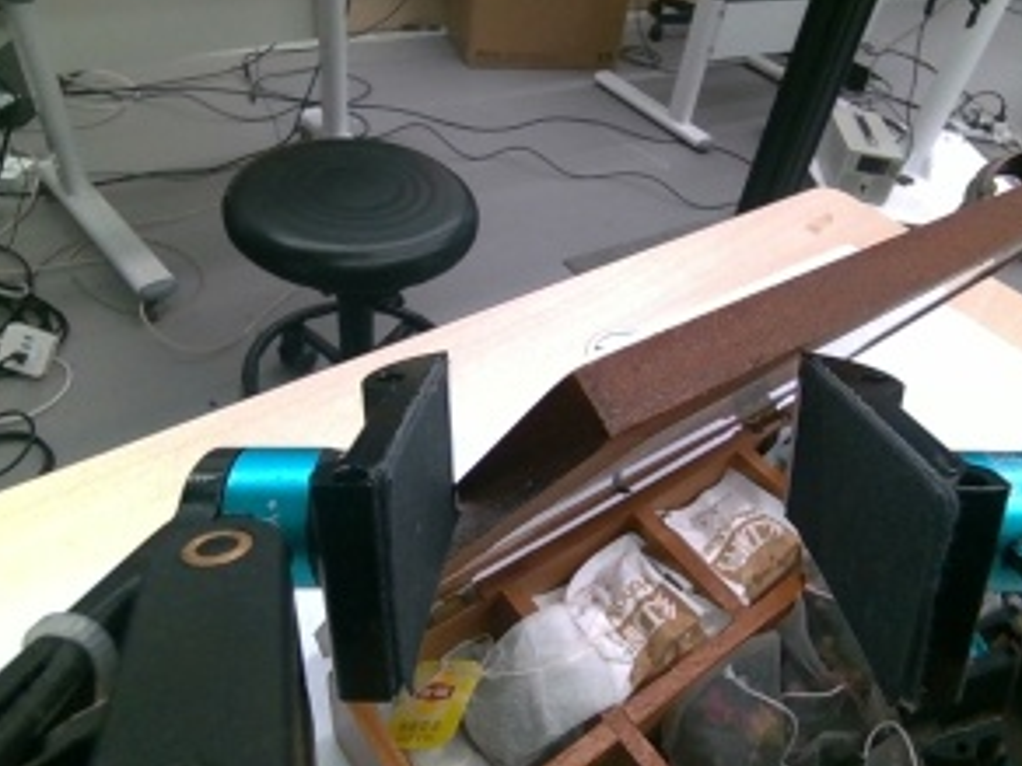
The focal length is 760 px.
Q: Would a ruler show the tea bag near (733,526) as wider than 2.5 centimeters? Yes or no?
A: Yes
Q: Seen from the camera, which is farther off, the yellow tag near (428,711) or the box near (516,26)? Tell me briefly.
A: The box, by depth.
Q: what is distance between the yellow tag near (428,711) and the box near (516,26)
Answer in cm. Tell me briefly.
A: ~236.7 centimeters
